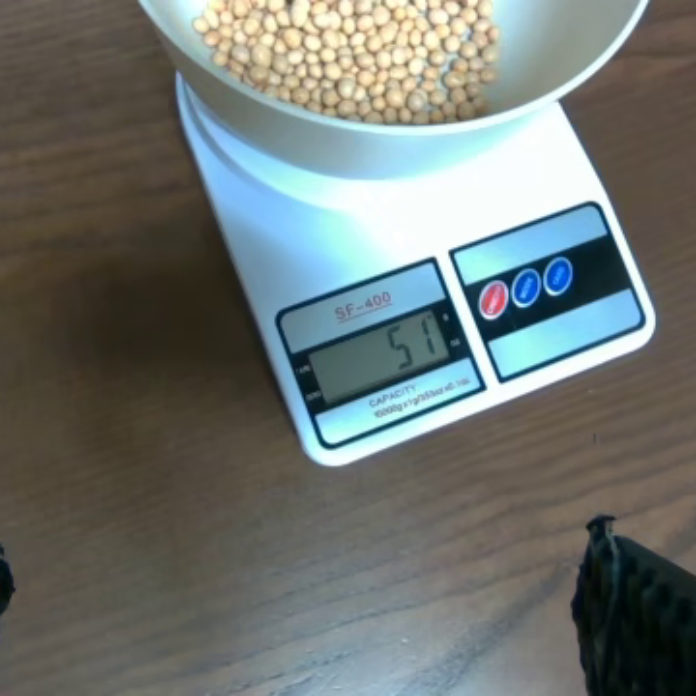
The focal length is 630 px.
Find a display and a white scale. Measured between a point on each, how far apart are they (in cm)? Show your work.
Display: at (397, 348), depth ≈ 24.0 cm
White scale: at (443, 287), depth ≈ 24.4 cm
Difference in the image plane ≈ 3.1 cm
Depth difference = 24.4 − 24.0 = 0.4 cm
Total distance = √(difference in the image plane² + depth difference²) = √(3.1² + 0.4²) = 3.1 cm
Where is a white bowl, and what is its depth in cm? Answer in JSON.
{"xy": [565, 35], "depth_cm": 21.3}
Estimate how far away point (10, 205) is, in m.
0.264
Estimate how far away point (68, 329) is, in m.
0.253
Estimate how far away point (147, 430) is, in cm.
24.5
